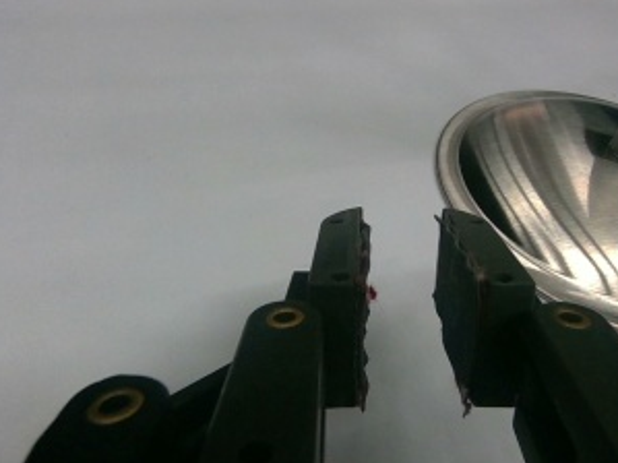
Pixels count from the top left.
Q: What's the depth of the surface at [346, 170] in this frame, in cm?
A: It's roughly 18.0 centimeters from the lens.
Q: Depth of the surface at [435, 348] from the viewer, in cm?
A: I'd estimate 12.7 centimeters.
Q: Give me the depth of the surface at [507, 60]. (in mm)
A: Maybe 251 millimeters.
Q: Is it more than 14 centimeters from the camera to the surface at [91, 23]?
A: Yes.
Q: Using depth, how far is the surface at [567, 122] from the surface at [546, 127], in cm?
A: roughly 1.3 centimeters
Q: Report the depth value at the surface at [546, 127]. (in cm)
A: Maybe 19.8 centimeters.
